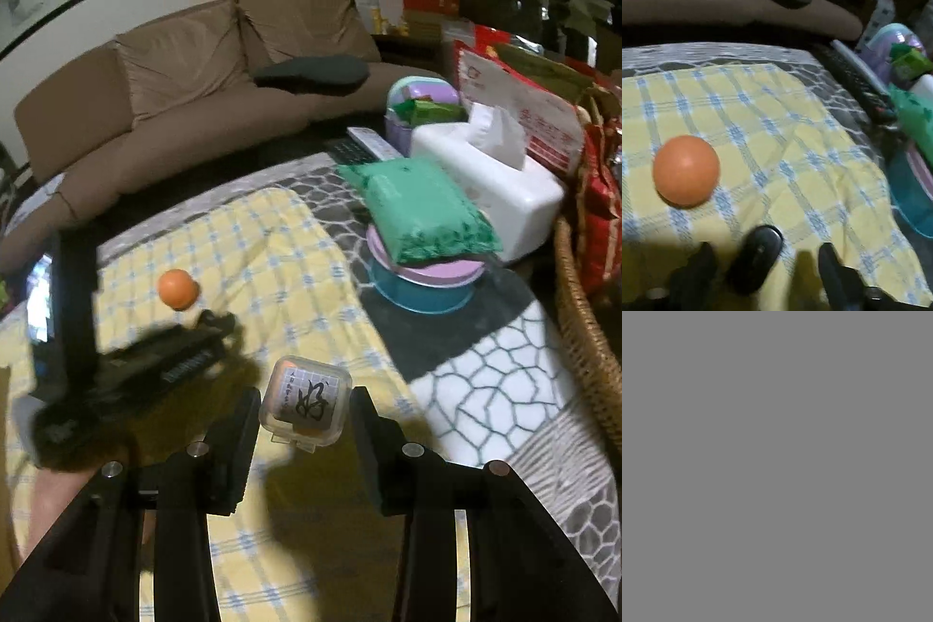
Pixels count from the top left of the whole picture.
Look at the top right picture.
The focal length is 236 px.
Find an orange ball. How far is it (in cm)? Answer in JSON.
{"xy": [686, 171], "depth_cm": 11.1}
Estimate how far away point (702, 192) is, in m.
0.119
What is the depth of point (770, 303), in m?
0.114
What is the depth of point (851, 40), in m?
0.909
